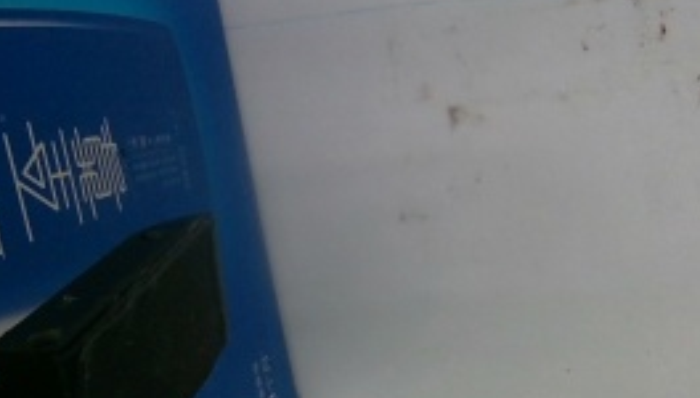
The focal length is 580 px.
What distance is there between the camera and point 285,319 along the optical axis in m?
0.234

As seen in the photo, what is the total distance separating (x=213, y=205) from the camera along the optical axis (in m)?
0.183

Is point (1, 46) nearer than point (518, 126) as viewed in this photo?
Yes

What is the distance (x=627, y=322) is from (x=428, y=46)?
0.429 ft

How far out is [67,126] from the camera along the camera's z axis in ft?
0.390

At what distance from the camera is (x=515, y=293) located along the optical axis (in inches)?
8.57

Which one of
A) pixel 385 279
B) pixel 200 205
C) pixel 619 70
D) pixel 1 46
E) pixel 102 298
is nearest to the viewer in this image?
pixel 102 298

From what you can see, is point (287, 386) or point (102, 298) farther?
point (287, 386)

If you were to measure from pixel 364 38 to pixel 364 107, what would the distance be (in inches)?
0.97

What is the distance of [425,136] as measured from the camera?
0.212 meters

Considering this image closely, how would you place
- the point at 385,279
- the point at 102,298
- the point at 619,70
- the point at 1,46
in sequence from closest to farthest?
the point at 102,298, the point at 1,46, the point at 619,70, the point at 385,279

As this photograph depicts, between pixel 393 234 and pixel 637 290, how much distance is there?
0.097 m

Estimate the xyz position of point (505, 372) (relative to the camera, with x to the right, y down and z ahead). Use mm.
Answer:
(62, 70, 225)

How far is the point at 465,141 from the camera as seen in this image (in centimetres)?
21.0

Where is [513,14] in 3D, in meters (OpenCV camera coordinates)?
(0.058, -0.066, 0.199)

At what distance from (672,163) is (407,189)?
99 millimetres

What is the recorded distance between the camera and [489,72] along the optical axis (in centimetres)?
20.4

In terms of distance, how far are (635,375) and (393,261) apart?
10.7 centimetres

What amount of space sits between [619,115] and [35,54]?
178 mm

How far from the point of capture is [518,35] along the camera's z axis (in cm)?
20.0

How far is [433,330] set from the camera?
226 mm

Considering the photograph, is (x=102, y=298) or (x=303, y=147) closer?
(x=102, y=298)

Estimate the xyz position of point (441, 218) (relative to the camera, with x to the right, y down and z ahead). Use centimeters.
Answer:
(3.5, 0.8, 21.7)
